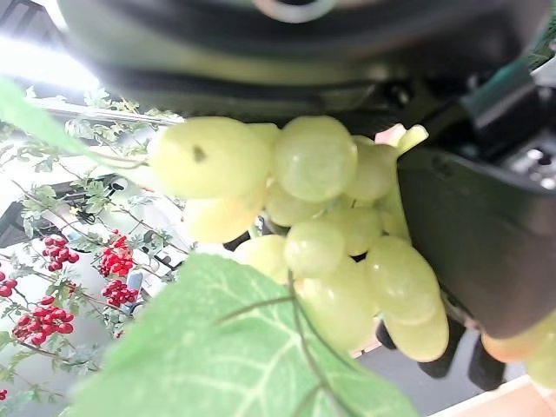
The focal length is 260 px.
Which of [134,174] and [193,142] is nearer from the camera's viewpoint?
[193,142]

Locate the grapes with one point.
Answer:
(329,235)

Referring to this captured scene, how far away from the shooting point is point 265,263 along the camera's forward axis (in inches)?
3.54

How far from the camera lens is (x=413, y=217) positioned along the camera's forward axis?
0.075 metres

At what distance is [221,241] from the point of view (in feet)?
0.277

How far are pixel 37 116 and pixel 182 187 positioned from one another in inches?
3.20

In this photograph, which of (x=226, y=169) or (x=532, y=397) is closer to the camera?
(x=226, y=169)

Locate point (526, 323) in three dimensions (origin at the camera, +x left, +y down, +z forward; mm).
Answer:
(-57, 26, 65)

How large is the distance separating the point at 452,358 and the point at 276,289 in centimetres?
6.6

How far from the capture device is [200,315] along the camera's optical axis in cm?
6.5

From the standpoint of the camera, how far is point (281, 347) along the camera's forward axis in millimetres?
64

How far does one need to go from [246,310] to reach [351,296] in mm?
31

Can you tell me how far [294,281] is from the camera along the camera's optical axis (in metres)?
0.082

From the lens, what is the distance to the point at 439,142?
0.063 metres

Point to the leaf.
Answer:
(234,366)

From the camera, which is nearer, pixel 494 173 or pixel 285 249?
pixel 494 173

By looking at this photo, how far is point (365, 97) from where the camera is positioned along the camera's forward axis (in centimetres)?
6.1

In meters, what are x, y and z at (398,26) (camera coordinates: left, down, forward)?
(-0.018, -0.033, 0.046)
